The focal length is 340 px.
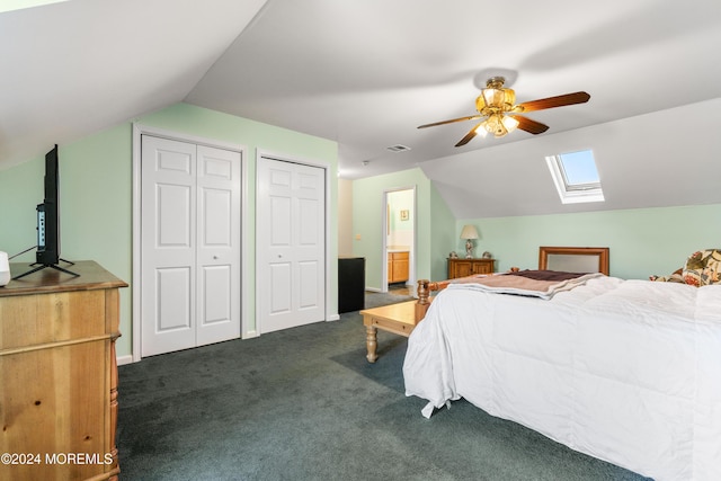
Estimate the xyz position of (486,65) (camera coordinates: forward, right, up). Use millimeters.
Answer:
(2479, 928, 1289)

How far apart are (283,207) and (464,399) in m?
2.78

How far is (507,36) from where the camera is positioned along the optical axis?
2.12m

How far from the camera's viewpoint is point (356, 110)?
335cm

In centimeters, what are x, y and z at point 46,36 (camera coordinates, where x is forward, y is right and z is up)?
(104, -98, 63)

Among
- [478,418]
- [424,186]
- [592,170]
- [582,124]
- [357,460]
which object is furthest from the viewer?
[424,186]

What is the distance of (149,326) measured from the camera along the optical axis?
3062 millimetres

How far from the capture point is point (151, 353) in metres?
3.07

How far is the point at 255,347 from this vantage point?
3322 mm

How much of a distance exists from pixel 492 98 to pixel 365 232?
174 inches

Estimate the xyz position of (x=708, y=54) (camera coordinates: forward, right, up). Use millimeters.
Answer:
(2312, 2394, 1281)

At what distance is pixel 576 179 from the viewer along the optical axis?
4.82 m

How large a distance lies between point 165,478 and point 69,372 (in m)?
0.65

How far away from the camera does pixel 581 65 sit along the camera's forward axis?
2.47 metres

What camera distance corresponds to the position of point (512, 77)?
2.66 metres

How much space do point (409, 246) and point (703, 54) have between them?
5783 millimetres

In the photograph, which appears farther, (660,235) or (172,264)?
(660,235)

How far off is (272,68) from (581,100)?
87.5 inches

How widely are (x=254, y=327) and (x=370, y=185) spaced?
154 inches

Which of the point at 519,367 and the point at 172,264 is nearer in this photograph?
the point at 519,367

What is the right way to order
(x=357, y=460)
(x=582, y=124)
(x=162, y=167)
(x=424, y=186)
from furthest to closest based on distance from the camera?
(x=424, y=186), (x=582, y=124), (x=162, y=167), (x=357, y=460)

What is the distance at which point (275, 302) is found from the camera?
391 cm

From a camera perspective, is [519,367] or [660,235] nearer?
[519,367]
